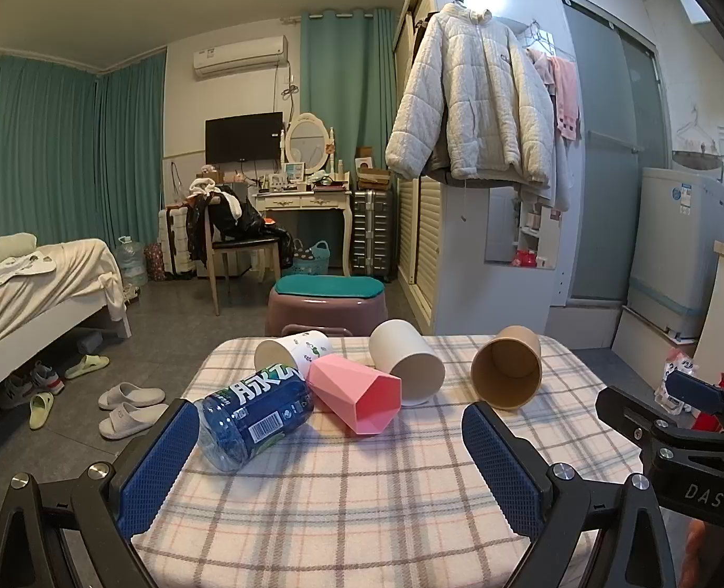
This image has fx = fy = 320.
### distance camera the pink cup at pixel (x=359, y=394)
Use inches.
~11.2 in

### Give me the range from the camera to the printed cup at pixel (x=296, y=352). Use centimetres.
~34.6 cm

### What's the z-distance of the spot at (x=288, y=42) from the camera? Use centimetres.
~225.3 cm

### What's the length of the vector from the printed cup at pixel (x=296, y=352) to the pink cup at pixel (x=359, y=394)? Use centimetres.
~9.7 cm

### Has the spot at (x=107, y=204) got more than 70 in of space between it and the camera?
Yes

